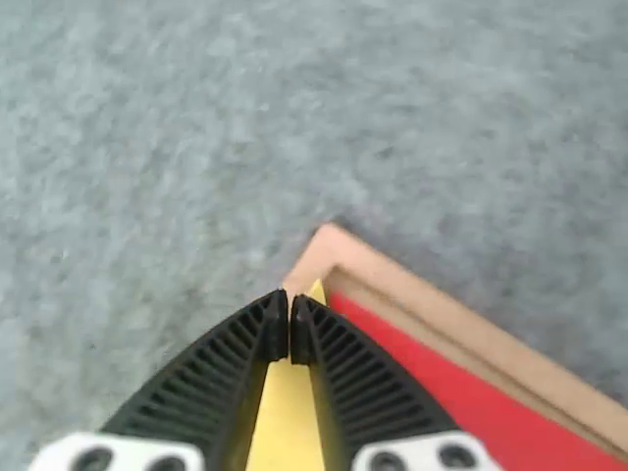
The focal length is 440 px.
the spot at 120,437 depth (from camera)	8 centimeters
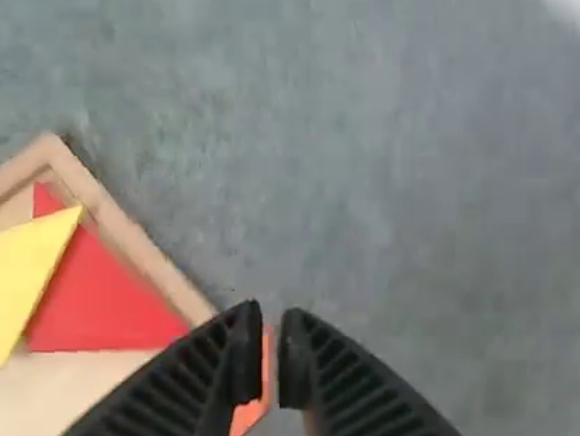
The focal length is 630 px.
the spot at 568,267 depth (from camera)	32 centimeters
